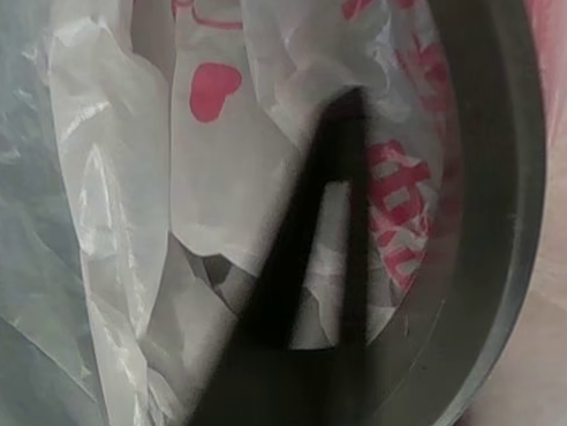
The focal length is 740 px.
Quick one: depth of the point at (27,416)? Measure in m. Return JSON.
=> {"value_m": 0.22}
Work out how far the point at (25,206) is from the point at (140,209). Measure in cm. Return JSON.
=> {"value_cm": 3}
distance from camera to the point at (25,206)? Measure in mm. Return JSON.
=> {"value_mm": 216}
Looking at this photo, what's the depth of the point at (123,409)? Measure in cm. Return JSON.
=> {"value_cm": 21}
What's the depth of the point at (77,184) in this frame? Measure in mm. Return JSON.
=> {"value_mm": 203}
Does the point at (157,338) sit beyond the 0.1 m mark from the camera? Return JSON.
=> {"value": true}
